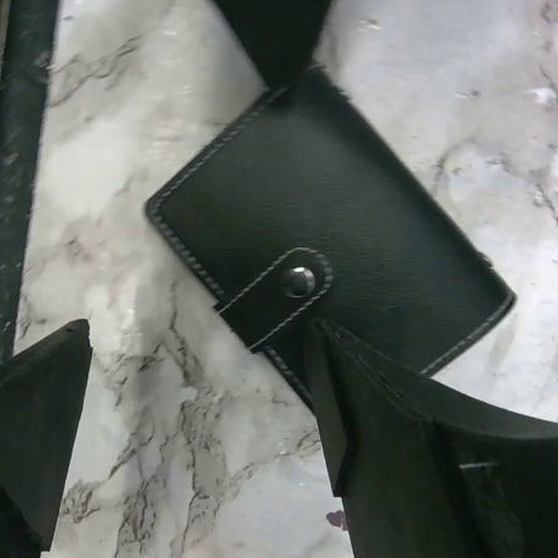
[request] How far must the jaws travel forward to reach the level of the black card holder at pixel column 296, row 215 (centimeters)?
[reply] 3.0 centimeters from the fingertips.
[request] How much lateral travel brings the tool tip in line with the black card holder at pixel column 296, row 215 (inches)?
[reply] Best guess: 1.2 inches to the right.
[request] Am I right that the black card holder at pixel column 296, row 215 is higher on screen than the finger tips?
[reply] Yes.
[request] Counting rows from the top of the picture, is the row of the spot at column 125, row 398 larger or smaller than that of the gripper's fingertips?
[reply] The row number is larger for the spot at column 125, row 398.
